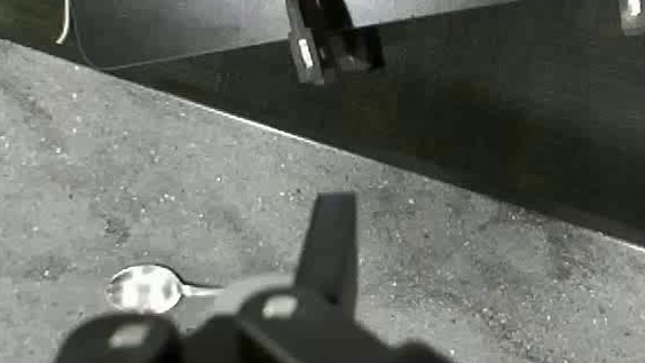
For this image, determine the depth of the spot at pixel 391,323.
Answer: 0.604 metres.
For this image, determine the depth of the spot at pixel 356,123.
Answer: 1.578 metres.
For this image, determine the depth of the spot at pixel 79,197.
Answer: 0.671 metres.
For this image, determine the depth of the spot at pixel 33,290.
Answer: 0.708 metres.
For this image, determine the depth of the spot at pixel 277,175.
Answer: 0.607 metres.
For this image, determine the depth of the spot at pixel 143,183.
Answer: 0.648 metres.
